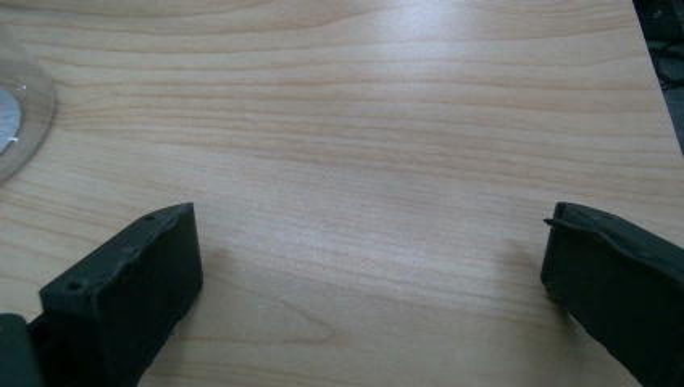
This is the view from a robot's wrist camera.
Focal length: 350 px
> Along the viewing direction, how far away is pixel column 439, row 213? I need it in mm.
~107 mm
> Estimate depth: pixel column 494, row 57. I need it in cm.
~13.7 cm
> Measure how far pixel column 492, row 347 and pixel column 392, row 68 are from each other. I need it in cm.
~10.0 cm
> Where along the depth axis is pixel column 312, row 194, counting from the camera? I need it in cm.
~11.0 cm
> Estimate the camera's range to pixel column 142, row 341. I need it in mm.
~64 mm
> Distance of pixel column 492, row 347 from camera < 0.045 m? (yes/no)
no
